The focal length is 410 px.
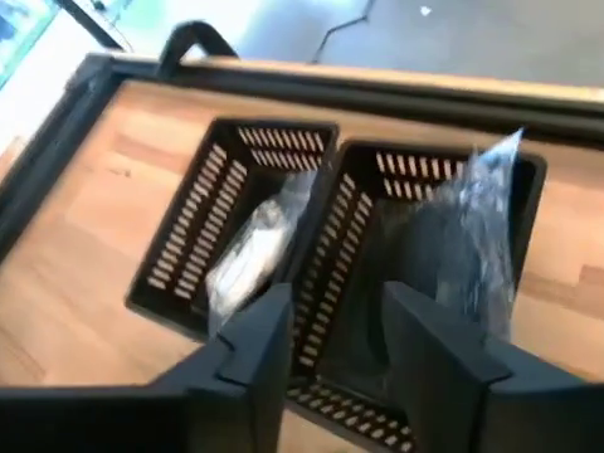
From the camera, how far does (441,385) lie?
70 millimetres

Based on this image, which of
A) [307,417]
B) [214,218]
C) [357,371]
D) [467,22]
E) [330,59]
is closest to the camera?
[307,417]

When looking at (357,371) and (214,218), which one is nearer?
(357,371)

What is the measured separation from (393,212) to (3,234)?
0.44 metres

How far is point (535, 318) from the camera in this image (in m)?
0.21

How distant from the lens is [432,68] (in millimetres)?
1392

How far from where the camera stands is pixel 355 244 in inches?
10.47

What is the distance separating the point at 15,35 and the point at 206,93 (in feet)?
10.96

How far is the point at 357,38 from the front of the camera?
1.61 meters

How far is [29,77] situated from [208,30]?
3.05 meters

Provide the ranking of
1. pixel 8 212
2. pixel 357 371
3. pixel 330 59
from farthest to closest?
pixel 330 59 → pixel 8 212 → pixel 357 371

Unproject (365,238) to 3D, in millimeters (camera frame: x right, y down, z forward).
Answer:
(42, 8, 269)

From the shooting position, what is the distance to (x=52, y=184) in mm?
482

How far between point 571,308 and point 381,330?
10.1cm

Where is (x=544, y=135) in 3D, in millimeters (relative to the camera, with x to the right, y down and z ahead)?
(151, -57, 251)

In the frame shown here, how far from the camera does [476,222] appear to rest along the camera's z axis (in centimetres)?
17.7

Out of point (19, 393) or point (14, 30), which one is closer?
point (19, 393)

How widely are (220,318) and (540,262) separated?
0.18m

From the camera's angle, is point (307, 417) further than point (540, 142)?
No

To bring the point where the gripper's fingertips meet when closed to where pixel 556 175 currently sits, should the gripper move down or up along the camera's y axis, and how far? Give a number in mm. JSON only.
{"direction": "up", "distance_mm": 49}

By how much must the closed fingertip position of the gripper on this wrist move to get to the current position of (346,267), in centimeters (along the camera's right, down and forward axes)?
(1.7, 0.8, 15.2)

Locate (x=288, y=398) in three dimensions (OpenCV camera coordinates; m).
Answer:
(-0.007, 0.087, 0.205)

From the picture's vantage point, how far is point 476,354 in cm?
6.5

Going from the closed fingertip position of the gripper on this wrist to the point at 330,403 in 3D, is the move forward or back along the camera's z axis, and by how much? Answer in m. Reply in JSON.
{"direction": "forward", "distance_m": 0.101}

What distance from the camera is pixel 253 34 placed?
192.6cm

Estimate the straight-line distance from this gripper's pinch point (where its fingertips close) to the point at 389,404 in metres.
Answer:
0.14

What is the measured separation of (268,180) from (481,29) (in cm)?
137.4
